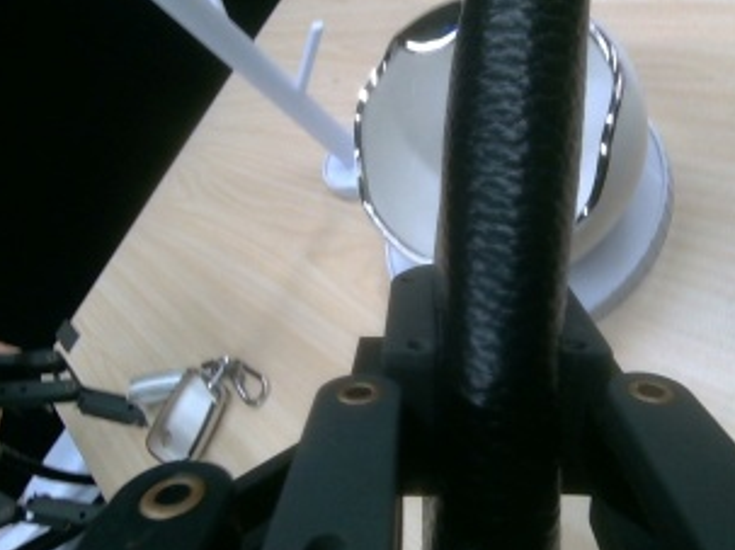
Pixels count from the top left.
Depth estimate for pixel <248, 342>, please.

About 0.405 meters.

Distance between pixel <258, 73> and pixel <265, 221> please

About 0.151 meters.

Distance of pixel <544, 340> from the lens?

About 0.071 meters.

